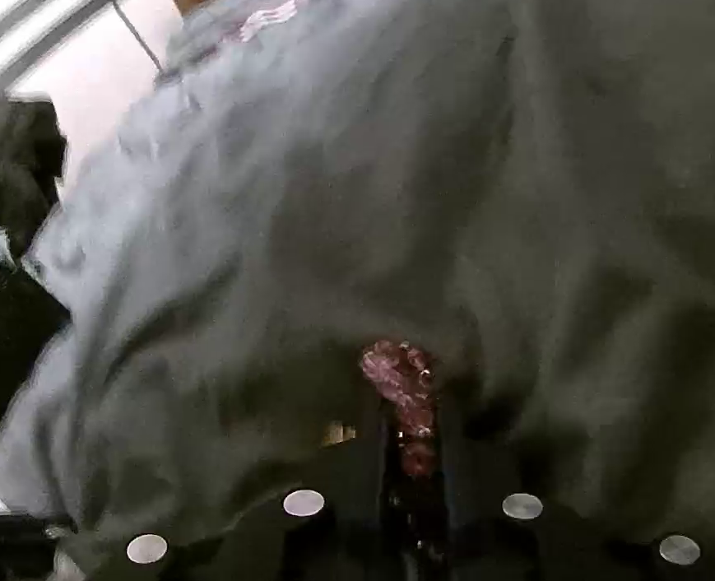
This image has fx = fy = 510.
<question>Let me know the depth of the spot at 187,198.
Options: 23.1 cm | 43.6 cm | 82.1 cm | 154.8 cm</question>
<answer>23.1 cm</answer>
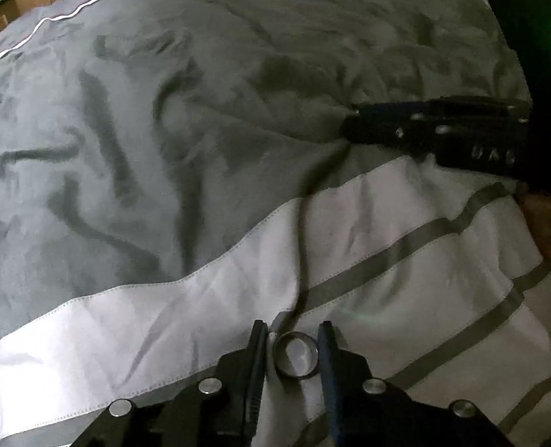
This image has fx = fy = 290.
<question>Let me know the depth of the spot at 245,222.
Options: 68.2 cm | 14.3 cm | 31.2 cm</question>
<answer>14.3 cm</answer>
